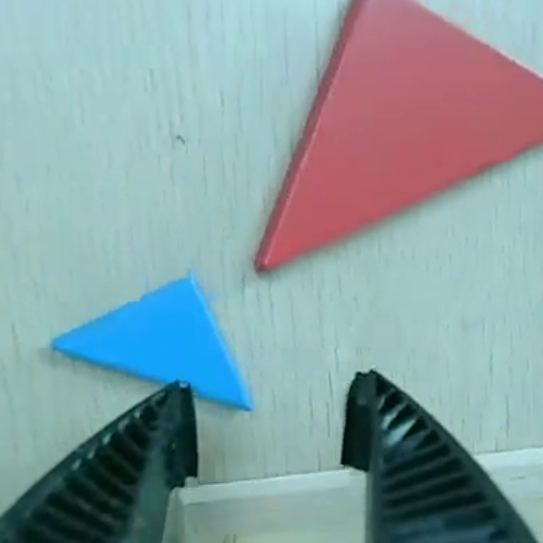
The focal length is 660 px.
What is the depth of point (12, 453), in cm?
15.1
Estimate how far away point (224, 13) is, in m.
0.149
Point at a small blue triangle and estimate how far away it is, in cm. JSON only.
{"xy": [156, 341], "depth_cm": 14.8}
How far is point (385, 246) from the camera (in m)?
0.168
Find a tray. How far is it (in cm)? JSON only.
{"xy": [537, 475], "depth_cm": 18.9}
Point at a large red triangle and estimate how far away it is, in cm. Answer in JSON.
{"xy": [409, 128], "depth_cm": 15.9}
